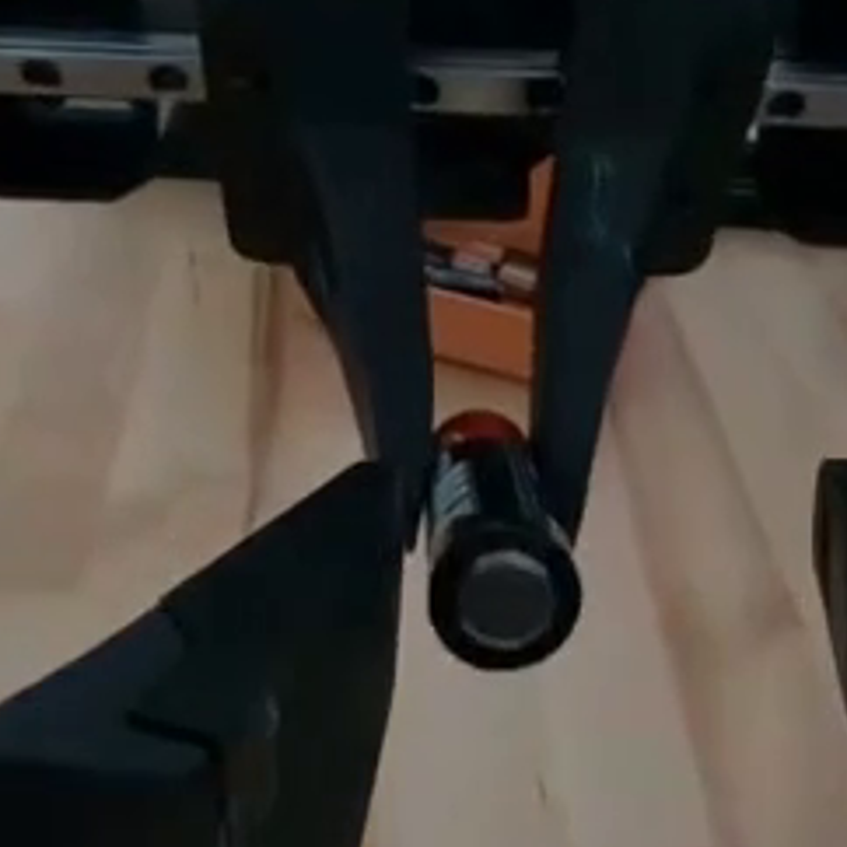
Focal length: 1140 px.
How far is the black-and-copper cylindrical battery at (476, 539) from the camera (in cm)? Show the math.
True span: about 1.3 cm
Endpoints: (428, 539), (565, 539)
Apparent span = 565 - 428 = 137 px
Distance = focal length * true span / apparent span = 1140 * 1.3 / 137 = 10.8 cm
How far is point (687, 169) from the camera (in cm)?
17.5
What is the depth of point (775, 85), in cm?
18.9
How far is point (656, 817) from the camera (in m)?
0.31
